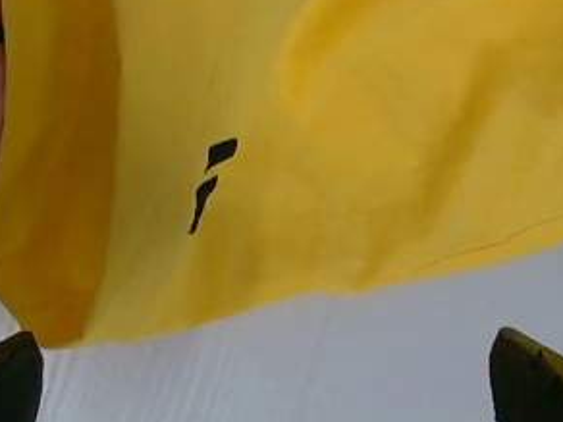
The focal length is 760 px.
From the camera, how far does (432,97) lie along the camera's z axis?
0.264m

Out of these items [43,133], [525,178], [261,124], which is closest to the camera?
[43,133]

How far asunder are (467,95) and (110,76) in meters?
0.149

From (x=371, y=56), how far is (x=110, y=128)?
0.342 feet

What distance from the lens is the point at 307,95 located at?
0.228 m

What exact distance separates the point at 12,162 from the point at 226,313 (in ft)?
0.236

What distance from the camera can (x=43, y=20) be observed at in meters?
0.162

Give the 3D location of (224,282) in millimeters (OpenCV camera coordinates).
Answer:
(-16, 19, 207)

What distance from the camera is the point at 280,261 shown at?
0.714ft

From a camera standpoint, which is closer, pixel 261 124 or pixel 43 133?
pixel 43 133

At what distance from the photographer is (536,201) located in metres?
0.295

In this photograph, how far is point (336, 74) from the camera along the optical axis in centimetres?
23.5

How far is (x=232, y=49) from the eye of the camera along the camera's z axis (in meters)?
0.187

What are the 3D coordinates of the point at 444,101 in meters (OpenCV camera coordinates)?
(0.056, -0.039, 0.268)

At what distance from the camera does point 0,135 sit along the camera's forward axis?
6.42 inches

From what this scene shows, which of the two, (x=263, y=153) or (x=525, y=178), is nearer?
(x=263, y=153)

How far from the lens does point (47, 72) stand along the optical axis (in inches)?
6.52

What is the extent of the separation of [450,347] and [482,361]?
2.5cm

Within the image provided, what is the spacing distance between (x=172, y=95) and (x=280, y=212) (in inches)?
2.29

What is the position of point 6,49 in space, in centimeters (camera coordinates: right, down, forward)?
(-5.6, -3.3, 15.5)

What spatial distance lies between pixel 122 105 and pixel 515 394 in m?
0.101

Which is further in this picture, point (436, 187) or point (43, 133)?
point (436, 187)

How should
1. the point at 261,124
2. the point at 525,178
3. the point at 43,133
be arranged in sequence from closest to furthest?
1. the point at 43,133
2. the point at 261,124
3. the point at 525,178
